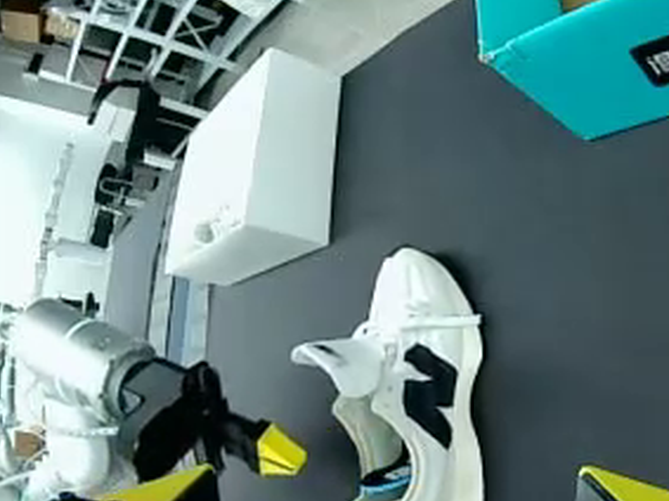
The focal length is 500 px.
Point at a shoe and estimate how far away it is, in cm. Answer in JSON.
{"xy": [403, 374], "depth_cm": 44.3}
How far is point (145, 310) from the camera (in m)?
1.585
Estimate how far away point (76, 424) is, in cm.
44.6
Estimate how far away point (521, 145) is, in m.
0.487
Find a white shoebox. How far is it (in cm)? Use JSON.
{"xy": [256, 176], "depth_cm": 64.2}
